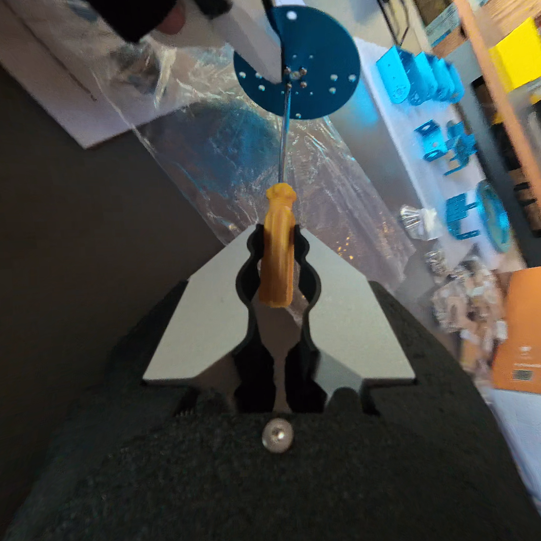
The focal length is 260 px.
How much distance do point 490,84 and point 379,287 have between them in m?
1.237

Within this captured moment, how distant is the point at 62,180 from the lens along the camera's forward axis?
4.81 inches

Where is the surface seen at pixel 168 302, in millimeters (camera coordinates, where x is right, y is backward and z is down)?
(-33, -88, 10)

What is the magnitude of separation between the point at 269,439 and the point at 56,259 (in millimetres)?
118

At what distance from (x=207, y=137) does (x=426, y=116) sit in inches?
14.96

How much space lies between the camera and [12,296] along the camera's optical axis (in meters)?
0.108

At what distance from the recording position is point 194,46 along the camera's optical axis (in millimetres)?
131

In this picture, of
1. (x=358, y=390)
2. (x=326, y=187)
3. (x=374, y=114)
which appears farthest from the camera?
(x=374, y=114)

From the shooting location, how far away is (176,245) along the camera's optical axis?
144mm

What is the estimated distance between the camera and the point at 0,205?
0.110 meters

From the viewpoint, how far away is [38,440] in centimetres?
10.5

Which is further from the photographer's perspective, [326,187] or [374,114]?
[374,114]

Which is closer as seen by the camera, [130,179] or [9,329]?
[9,329]

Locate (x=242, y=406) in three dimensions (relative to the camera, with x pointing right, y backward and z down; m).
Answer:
(-0.015, -0.147, 0.073)

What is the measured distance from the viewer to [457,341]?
28.6 centimetres

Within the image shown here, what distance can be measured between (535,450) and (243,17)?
0.484 m

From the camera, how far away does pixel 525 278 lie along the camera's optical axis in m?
0.417

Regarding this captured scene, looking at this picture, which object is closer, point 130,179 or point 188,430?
point 188,430

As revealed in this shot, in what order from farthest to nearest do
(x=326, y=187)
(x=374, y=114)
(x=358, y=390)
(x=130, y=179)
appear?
(x=374, y=114) > (x=326, y=187) > (x=130, y=179) > (x=358, y=390)

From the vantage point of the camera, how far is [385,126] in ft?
0.993

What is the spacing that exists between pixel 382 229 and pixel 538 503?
0.380 meters

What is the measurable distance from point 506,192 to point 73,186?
1340 mm

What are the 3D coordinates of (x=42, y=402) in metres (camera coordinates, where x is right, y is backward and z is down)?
(-0.087, -0.107, 0.050)
